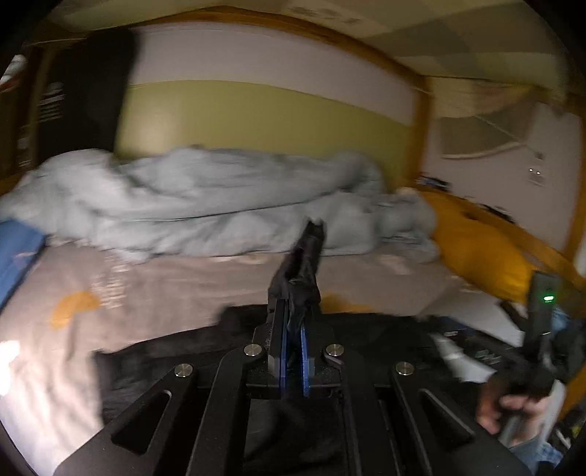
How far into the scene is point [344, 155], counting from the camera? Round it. 85 centimeters
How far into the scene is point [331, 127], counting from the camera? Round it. 94 centimeters
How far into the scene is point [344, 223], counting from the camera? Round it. 67 centimeters
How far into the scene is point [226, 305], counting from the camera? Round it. 41 centimeters
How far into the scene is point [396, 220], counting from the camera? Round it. 80 centimeters
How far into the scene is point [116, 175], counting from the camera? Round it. 44 centimeters
